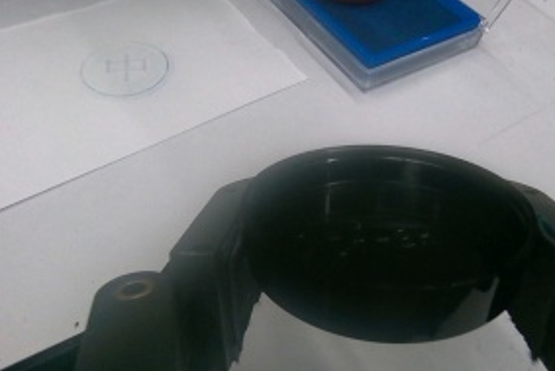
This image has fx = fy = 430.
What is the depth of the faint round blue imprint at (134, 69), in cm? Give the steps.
Real span ≈ 3.8 cm
Edges: (81, 69), (167, 69)
Span in the image = 167 − 81 = 86 px
Distance = focal length × real span / span in the image = 430 × 3.8 / 86 = 19.0 cm
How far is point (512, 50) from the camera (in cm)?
25.2
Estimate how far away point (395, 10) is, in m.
0.233
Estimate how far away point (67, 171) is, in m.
0.165
